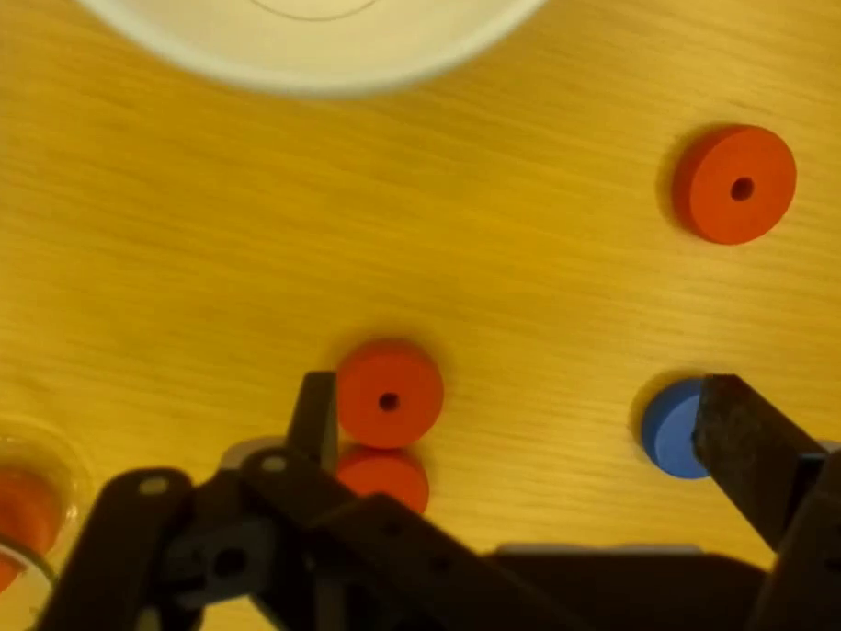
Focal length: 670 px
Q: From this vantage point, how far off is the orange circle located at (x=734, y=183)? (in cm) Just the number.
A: 21.3
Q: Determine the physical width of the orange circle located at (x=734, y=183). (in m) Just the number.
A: 0.038
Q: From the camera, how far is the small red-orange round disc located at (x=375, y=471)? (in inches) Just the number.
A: 9.1
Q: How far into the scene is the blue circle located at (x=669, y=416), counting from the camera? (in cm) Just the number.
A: 23.6
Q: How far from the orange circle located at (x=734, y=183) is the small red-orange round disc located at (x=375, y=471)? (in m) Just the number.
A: 0.150
